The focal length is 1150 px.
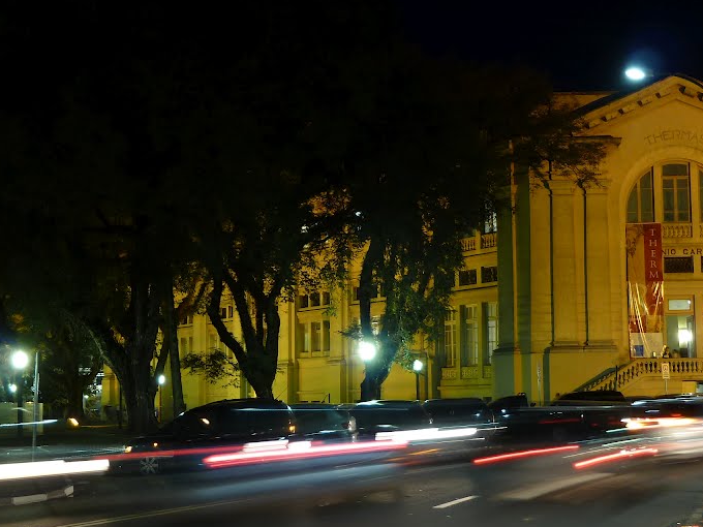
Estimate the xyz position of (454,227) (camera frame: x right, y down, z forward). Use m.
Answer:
(3.49, -1.21, 39.15)

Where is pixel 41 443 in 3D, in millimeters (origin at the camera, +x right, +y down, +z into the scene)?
(-11158, 6505, 41508)

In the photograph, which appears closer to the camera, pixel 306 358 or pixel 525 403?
pixel 525 403

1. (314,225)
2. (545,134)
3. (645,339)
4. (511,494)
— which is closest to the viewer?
(511,494)

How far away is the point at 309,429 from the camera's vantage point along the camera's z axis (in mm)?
27995

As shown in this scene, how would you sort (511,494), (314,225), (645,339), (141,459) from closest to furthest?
(511,494), (141,459), (314,225), (645,339)

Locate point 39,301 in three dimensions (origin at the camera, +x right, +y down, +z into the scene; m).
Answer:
(-9.73, 1.18, 36.12)

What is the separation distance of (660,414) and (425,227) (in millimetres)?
10874

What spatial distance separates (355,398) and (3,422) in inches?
815

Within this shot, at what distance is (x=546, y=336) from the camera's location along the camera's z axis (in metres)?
55.3

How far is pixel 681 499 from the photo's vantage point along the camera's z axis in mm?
17585

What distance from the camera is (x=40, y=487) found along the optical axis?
842 inches

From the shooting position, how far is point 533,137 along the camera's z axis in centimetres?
4539

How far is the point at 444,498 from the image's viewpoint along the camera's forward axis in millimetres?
17787

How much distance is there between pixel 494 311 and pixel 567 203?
25.2 feet

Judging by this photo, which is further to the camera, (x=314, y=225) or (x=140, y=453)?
(x=314, y=225)

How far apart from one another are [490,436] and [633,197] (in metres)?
25.1

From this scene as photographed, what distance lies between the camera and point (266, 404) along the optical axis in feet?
90.9

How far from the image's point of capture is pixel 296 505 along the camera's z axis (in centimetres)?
1680

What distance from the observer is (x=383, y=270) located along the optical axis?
39727 mm

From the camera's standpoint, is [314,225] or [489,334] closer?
[314,225]

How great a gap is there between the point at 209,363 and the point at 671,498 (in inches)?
1450

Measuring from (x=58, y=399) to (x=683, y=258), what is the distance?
3747 cm
